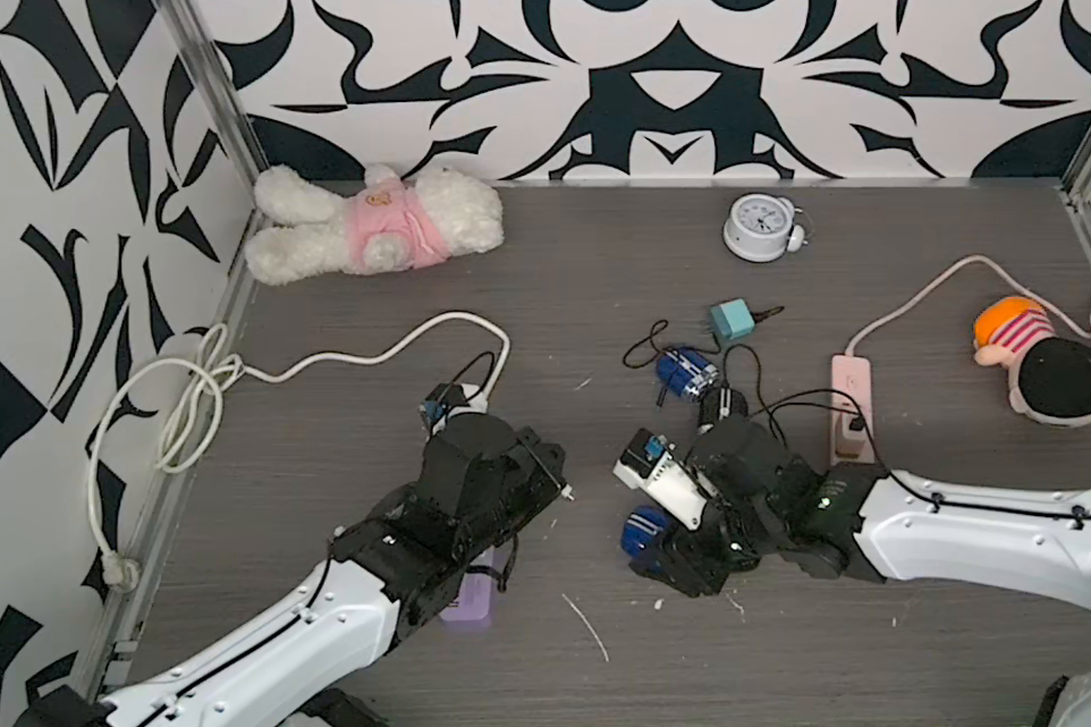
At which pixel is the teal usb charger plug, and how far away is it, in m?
(734, 318), 1.043 m
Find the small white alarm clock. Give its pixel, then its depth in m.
(758, 226), 1.126 m
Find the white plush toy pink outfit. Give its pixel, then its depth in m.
(305, 231), 1.033 m
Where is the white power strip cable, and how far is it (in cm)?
(117, 569), 88.9 cm
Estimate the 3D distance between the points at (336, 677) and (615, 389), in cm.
50.9
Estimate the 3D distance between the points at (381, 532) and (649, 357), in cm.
43.9
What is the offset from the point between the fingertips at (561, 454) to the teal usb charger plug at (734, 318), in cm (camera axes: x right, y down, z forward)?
19.3, -12.6, 18.5
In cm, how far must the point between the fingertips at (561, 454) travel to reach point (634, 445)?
12.6
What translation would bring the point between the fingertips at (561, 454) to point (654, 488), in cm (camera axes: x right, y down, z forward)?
9.1, 1.1, -9.2
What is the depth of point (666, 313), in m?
1.072
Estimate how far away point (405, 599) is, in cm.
58.9
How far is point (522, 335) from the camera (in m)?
1.033
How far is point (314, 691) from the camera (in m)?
0.532
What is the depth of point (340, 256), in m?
1.036
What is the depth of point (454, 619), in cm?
82.9
